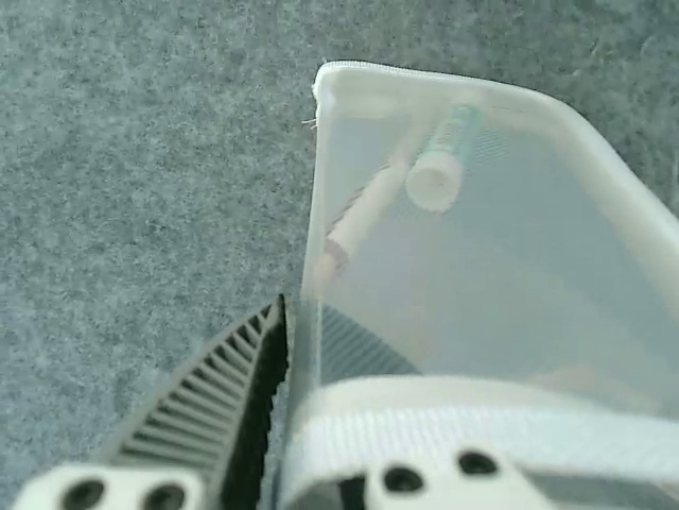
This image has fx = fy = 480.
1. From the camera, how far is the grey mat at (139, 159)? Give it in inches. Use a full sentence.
Measured from the camera, the grey mat at (139, 159) is 9.1 inches away.
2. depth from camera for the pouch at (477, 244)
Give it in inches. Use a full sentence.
The estimated depth of the pouch at (477, 244) from the camera is 7.3 inches.
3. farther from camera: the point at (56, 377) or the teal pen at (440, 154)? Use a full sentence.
When the point at (56, 377) and the teal pen at (440, 154) are compared by camera distance, the farther is the point at (56, 377).
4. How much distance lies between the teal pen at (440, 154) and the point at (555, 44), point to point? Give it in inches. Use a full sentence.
The 3D distance between the teal pen at (440, 154) and the point at (555, 44) comes to 4.2 inches.
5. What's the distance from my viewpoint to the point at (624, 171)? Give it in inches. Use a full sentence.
The depth of the point at (624, 171) is 8.1 inches.
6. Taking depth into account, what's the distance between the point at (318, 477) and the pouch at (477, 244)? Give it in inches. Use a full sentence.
Taking depth into account, the point at (318, 477) and the pouch at (477, 244) are 5.5 inches apart.
